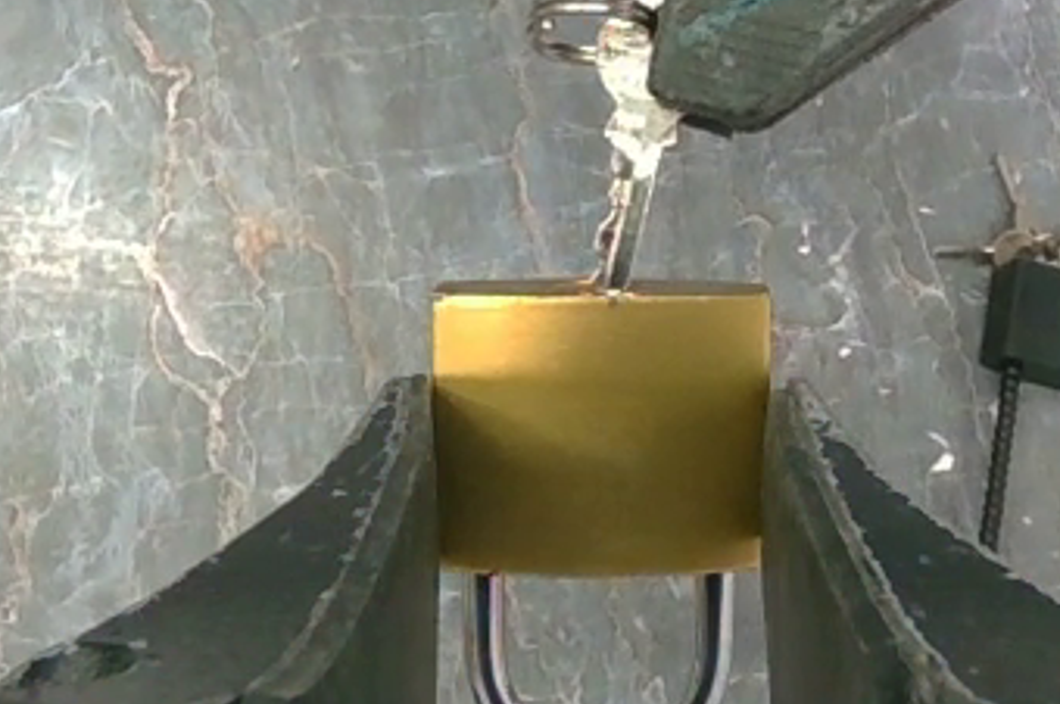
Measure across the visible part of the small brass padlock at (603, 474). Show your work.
Real size ≈ 3.0 cm
Edge pixels: (603, 294), (603, 574)
Size in pixels = 574 - 294 = 280 px
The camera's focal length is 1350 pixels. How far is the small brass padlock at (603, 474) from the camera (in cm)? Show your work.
Distance = focal length × real size / size in pixels = 1350 × 3.0 / 280 = 14.5 cm
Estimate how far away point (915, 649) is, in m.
0.08
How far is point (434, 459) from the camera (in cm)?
12.4
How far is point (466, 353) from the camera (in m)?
0.14
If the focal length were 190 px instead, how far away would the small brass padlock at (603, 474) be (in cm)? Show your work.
Distance = focal length × real size / size in pixels = 190 × 3.0 / 280 = 2.0 cm
